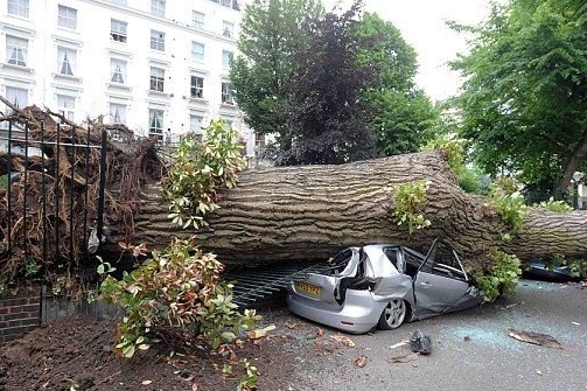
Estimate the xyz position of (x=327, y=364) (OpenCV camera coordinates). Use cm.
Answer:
(33, 161, 394)

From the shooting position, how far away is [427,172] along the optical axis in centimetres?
550

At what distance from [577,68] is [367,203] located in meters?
8.10

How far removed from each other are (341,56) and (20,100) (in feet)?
76.7

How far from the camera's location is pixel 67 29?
27.2m

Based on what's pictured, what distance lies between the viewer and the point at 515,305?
21.4 feet

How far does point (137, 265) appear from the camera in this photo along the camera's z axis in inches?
148

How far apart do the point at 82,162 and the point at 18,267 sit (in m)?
1.16

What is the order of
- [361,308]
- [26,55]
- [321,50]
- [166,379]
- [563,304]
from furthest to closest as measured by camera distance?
[26,55], [321,50], [563,304], [361,308], [166,379]

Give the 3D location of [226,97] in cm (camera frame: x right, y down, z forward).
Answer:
(-533, -791, 3382)

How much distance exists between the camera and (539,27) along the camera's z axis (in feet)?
30.4

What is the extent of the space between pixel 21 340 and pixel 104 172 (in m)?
1.63

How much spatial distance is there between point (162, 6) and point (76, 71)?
8.28m

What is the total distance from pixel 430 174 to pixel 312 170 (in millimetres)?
1587

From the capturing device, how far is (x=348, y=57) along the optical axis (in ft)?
35.9

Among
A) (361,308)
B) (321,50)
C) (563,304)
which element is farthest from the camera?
(321,50)

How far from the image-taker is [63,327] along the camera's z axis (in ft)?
12.8

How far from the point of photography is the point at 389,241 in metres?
5.36

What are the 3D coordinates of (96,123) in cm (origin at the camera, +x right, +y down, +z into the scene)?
(-212, -78, 457)

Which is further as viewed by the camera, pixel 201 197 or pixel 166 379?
pixel 201 197

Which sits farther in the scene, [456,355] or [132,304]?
[456,355]

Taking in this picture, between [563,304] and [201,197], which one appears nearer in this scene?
[201,197]

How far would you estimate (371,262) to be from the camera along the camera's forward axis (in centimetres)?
499
